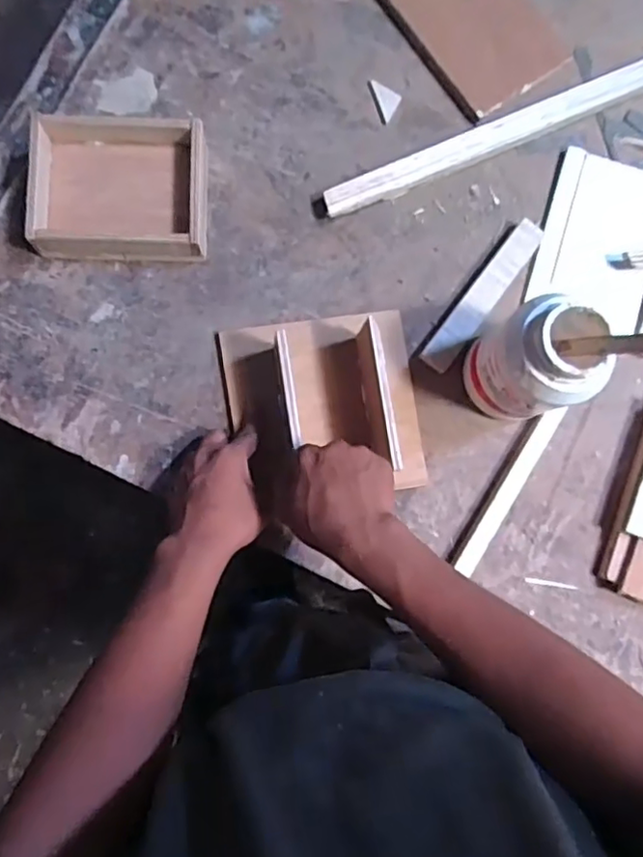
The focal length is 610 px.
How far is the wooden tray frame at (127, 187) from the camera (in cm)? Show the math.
Edge pixels: (27, 185), (208, 185)
Physical span: about 17.8 cm
Span in the image = 208 - 27 = 181 px
Depth = focal length * physical span / span in the image = 610 * 17.8 / 181 = 60.0 cm
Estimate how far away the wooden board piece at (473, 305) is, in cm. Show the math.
Edge pixels: (536, 224), (428, 366)
Physical span: about 18.5 cm
Span in the image = sqrt((536 - 428)^2 + (366 - 224)^2) = 178 px
Depth = focal length * physical span / span in the image = 610 * 18.5 / 178 = 63.4 cm
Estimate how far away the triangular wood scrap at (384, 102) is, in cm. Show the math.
Edge pixels: (371, 80), (388, 124)
Physical span: about 5.1 cm
Span in the image = sqrt((388 - 371)^2 + (124 - 80)^2) = 47 px
Depth = focal length * physical span / span in the image = 610 * 5.1 / 47 = 66.2 cm
